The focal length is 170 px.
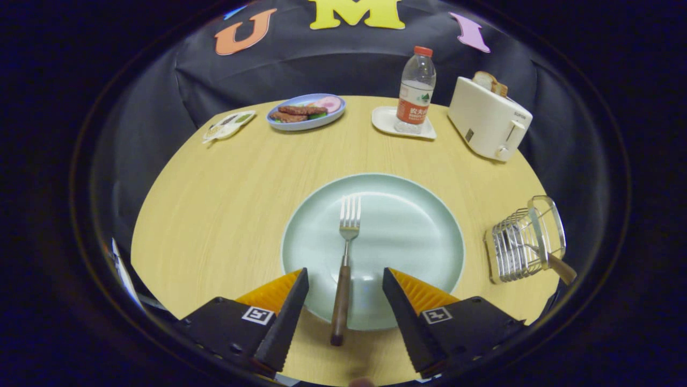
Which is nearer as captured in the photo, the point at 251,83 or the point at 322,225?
the point at 322,225

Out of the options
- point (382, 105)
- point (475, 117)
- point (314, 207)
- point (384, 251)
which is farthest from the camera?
point (382, 105)

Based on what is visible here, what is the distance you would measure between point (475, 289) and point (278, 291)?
0.722ft

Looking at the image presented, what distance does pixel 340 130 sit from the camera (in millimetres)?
341

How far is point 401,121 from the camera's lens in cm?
30.7

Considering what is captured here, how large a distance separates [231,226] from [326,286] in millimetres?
163

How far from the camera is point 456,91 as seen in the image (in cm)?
29.4

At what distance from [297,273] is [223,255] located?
5.28 inches

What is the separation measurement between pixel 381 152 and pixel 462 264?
0.775 ft

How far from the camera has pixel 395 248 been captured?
0.181m

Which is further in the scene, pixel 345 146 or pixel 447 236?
pixel 345 146

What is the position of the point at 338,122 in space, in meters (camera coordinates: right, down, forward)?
(-0.022, -0.196, 0.366)

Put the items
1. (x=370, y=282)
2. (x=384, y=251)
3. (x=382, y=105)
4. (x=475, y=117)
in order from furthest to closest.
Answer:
(x=382, y=105) > (x=475, y=117) > (x=384, y=251) > (x=370, y=282)

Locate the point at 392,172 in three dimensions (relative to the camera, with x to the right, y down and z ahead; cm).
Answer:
(6.7, -4.3, 25.9)

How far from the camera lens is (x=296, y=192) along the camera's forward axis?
23.9cm

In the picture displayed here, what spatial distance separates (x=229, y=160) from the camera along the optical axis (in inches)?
11.57

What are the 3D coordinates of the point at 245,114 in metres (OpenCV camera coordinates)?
(-0.323, -0.294, 0.411)

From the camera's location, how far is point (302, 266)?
0.538 ft

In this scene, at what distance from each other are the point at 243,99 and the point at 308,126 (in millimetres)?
533

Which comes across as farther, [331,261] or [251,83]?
[251,83]

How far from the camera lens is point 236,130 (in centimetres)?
36.0

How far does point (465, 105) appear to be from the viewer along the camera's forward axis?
0.271m

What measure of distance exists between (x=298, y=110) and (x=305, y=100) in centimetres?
12.7
